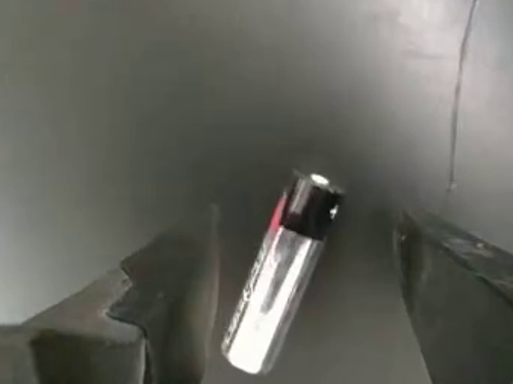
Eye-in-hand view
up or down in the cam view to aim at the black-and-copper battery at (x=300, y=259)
Down
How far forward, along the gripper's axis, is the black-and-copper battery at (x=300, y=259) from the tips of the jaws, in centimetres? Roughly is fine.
Around 1 cm
